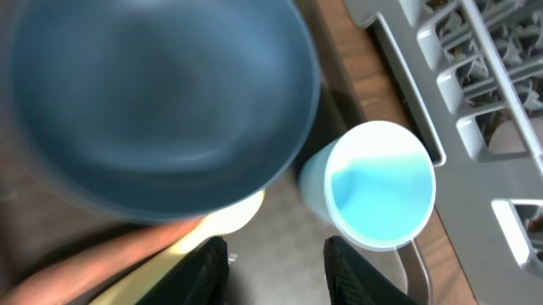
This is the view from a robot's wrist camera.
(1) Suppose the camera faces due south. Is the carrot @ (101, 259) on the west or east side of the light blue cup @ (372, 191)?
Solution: east
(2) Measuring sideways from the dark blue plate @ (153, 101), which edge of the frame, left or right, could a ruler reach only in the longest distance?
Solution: right
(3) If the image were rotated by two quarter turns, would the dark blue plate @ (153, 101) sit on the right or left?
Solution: right
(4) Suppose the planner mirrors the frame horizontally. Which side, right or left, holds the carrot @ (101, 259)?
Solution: right
